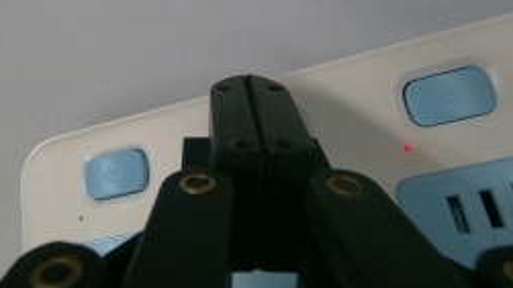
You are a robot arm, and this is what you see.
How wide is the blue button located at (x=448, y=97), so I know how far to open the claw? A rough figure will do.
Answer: 1 centimetre
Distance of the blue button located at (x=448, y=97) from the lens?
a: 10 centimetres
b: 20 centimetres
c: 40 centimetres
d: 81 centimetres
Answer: a
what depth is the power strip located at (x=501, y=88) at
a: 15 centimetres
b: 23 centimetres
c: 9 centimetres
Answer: c
